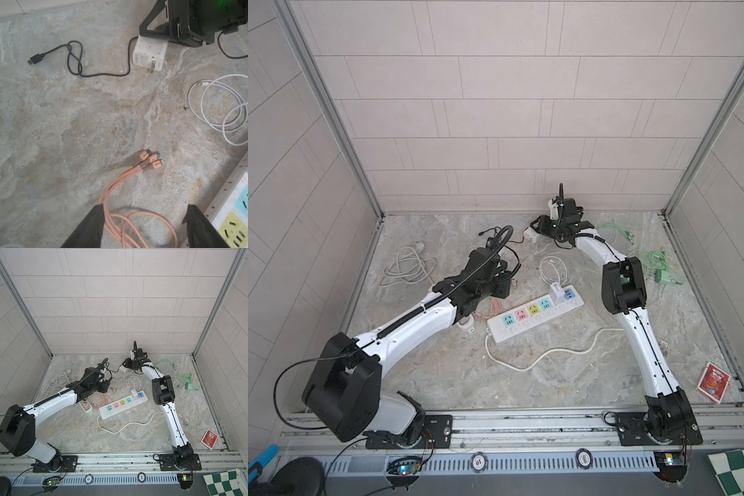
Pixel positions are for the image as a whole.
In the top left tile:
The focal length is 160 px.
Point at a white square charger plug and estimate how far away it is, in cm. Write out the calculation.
Position in the image: (148, 54)
Edges: (134, 49), (164, 56)
Apparent size = sqrt((164 - 134)^2 + (56 - 49)^2) = 31 px
Actual size: about 5.4 cm
Depth = focal length * actual size / apparent size = 160 * 5.4 / 31 = 27.9 cm
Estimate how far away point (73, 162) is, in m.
0.23
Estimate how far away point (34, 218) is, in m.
0.21
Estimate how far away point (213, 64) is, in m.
0.32
